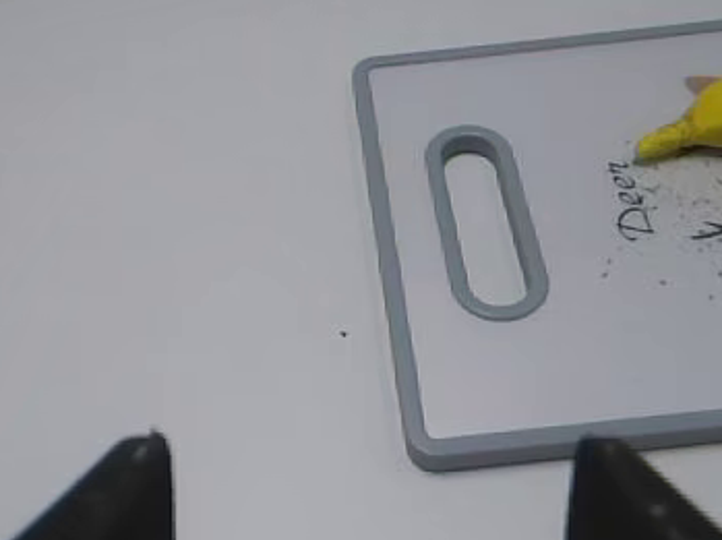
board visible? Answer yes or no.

Yes.

